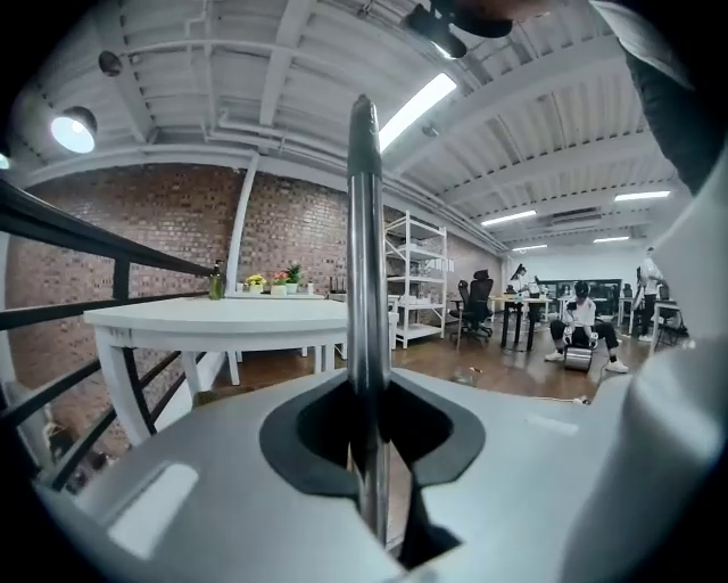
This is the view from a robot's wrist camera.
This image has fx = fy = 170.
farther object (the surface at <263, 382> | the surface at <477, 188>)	The surface at <477, 188>.
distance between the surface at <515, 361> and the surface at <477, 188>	2.92 meters.
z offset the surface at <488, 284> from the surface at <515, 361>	0.87 meters.
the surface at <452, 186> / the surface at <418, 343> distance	3.02 meters.
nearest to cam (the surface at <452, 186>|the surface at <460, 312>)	The surface at <460, 312>.
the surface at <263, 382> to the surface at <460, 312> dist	2.70 meters.
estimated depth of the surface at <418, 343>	2.47 meters.
